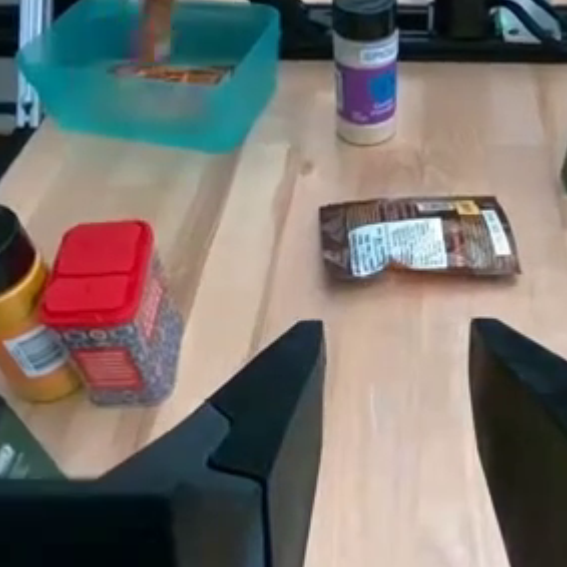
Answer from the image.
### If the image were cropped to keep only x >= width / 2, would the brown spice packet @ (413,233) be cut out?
no

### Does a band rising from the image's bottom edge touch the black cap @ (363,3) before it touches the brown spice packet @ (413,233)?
no

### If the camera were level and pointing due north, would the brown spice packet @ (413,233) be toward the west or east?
east

